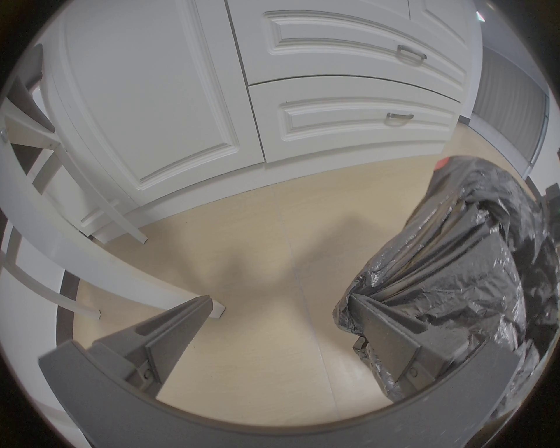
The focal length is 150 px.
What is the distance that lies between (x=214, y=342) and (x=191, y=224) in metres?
0.306

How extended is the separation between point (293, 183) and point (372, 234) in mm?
249

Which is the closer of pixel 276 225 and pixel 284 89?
pixel 284 89

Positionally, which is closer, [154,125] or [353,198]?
[154,125]

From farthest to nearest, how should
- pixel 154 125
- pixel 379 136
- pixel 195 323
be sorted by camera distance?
pixel 379 136 > pixel 154 125 > pixel 195 323

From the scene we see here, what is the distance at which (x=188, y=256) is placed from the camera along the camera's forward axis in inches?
13.20

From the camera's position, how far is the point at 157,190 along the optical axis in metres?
0.332

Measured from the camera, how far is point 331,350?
0.640 ft

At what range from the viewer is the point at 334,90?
0.243 m

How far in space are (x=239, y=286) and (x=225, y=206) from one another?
0.229 meters

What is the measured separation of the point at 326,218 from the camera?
34.2 cm

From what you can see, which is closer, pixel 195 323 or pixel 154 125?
pixel 195 323

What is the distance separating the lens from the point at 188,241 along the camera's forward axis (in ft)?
1.183

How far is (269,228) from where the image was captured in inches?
13.73

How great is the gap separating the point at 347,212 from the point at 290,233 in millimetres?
147

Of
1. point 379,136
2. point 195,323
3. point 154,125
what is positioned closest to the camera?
point 195,323

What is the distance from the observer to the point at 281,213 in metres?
0.370

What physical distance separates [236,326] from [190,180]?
35.1 cm

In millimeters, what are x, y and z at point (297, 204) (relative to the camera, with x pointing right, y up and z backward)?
(44, 50, -377)

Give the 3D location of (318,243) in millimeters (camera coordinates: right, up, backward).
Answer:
(80, -40, -311)

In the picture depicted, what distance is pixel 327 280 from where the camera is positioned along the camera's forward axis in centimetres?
26.5

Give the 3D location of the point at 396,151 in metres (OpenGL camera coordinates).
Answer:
(0.398, 0.251, -0.406)

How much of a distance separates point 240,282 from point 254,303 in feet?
0.169
